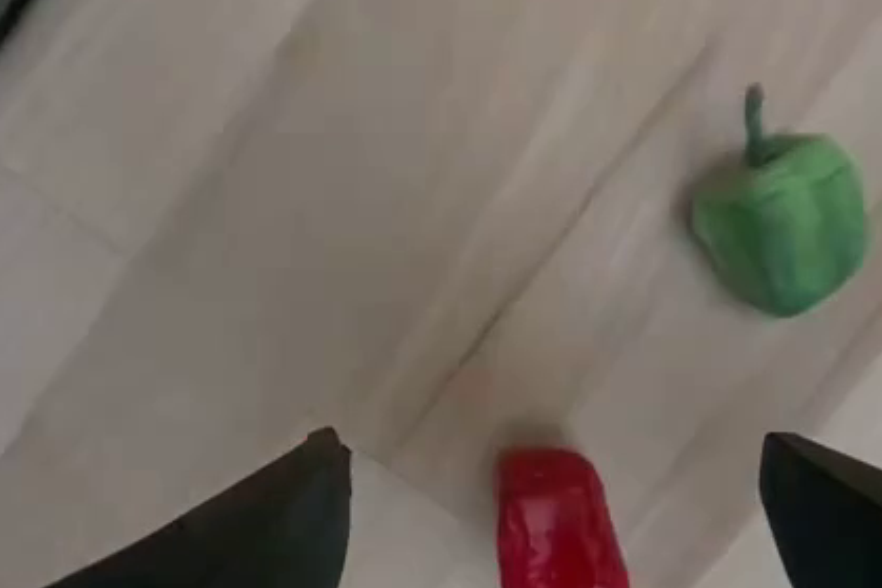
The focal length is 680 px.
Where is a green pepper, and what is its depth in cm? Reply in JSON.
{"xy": [779, 213], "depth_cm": 12.1}
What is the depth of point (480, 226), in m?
0.14
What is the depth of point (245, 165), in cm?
13.9
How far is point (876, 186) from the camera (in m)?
0.14
